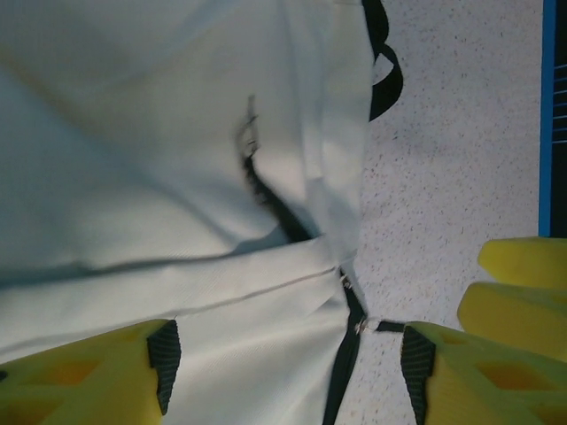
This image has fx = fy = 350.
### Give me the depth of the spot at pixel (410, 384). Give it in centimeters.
8.8 centimeters

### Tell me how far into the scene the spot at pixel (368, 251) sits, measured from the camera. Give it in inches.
12.1 inches

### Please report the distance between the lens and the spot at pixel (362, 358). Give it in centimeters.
31.3 centimeters

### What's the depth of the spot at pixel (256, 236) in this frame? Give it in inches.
6.3 inches

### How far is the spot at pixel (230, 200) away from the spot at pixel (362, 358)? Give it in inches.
9.1 inches

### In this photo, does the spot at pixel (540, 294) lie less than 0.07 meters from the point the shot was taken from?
no

